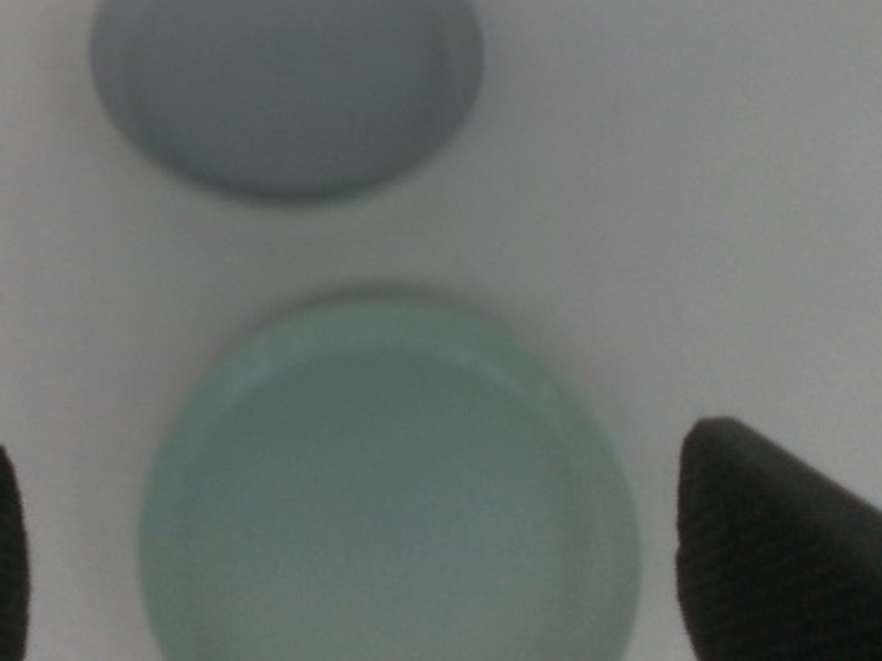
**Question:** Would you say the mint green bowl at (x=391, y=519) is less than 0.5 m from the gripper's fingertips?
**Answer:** Yes

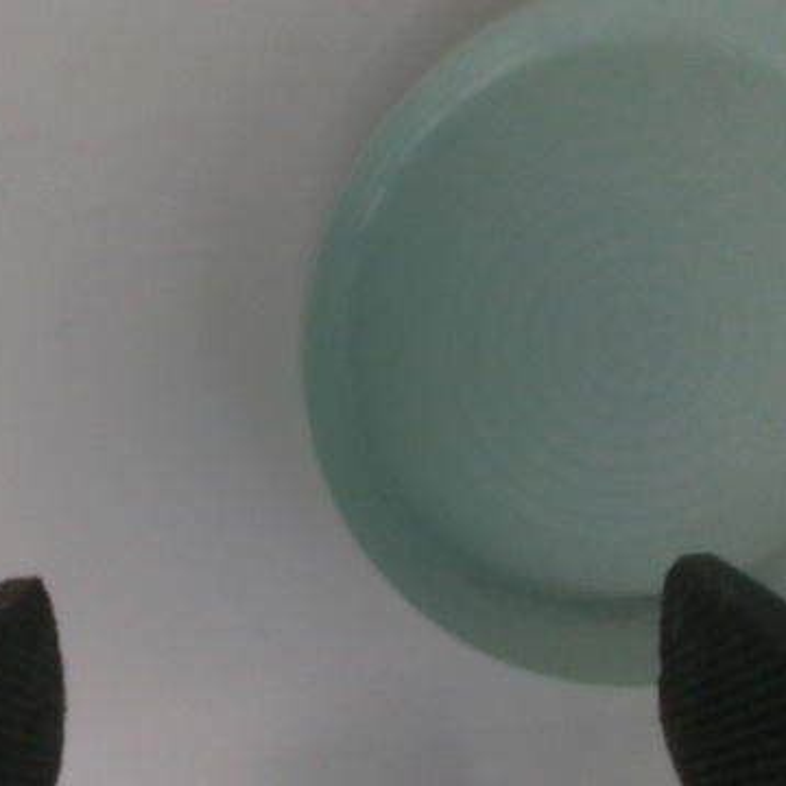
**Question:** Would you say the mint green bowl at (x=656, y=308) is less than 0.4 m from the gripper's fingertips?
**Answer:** Yes

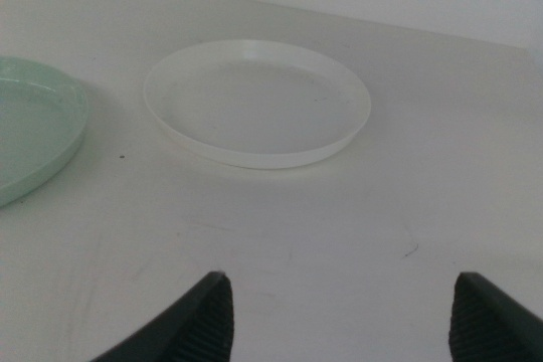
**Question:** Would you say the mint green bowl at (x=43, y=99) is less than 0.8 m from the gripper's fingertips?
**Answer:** Yes

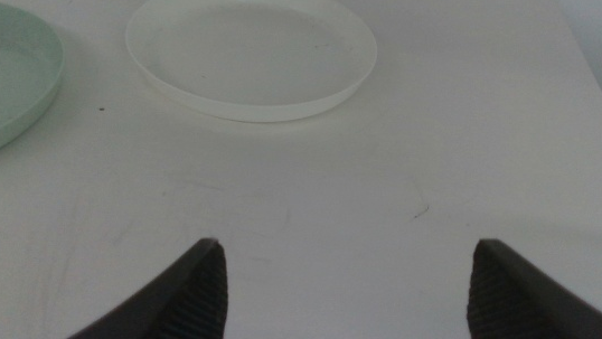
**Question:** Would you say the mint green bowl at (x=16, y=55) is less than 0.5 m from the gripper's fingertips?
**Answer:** Yes

